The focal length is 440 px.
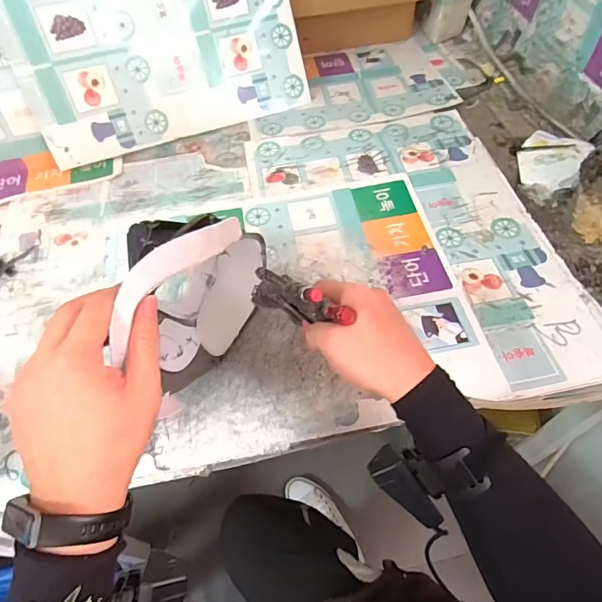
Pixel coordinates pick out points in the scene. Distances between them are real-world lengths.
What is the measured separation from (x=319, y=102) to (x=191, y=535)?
3.470 feet

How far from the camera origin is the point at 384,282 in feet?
1.932

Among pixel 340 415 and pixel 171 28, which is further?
pixel 171 28

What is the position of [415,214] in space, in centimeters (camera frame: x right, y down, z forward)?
(17.2, -13.0, 65.7)

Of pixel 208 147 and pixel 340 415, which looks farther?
pixel 208 147

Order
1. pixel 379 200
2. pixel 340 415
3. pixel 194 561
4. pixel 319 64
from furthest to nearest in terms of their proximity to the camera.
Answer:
pixel 194 561 → pixel 319 64 → pixel 379 200 → pixel 340 415

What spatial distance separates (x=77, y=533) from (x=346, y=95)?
83.3 centimetres

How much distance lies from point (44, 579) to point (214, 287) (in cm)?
37.1

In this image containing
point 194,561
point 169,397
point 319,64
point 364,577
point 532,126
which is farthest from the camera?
point 194,561

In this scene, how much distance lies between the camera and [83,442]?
258mm

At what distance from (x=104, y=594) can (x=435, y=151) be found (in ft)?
2.377

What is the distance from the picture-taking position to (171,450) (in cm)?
47.6

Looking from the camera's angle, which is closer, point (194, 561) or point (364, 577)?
point (364, 577)

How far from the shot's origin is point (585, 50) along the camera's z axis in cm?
69.7

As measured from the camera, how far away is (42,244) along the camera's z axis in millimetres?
661

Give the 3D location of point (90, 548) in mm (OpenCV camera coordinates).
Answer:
(-121, 143, 254)

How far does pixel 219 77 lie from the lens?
788 mm

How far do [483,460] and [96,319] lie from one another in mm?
295

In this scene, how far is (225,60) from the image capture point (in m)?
0.781

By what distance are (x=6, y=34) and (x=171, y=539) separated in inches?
43.18

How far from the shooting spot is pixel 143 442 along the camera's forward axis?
280 mm

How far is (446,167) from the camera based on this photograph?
713 millimetres

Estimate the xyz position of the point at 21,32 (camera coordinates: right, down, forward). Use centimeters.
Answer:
(-41.8, -40.2, 65.5)
